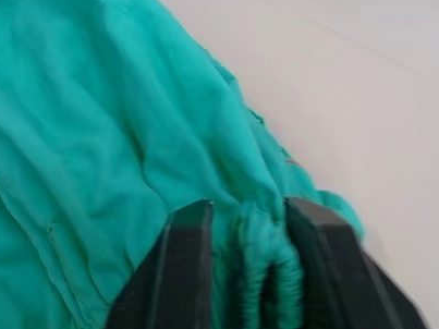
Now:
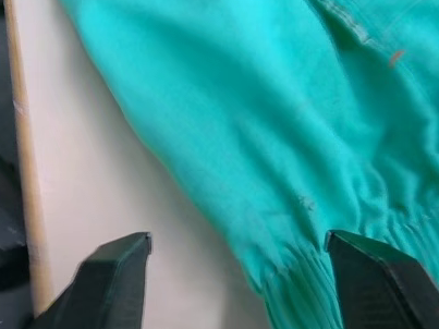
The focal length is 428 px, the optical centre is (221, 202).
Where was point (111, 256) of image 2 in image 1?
on the gripper
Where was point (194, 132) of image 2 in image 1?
out of view
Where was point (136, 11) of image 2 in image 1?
out of view
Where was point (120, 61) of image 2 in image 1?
out of view
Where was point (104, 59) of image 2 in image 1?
out of view
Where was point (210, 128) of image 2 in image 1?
out of view
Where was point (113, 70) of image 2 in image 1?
out of view
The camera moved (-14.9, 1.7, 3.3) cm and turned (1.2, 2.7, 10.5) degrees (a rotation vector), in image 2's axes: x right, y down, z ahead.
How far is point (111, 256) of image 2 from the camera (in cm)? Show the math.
Match in image 1: it moves with the camera, so can't triangulate
Depth ≈ 7.9 cm
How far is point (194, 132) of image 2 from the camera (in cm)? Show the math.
Match in image 1: out of view, so can't triangulate
Depth ≈ 12.6 cm
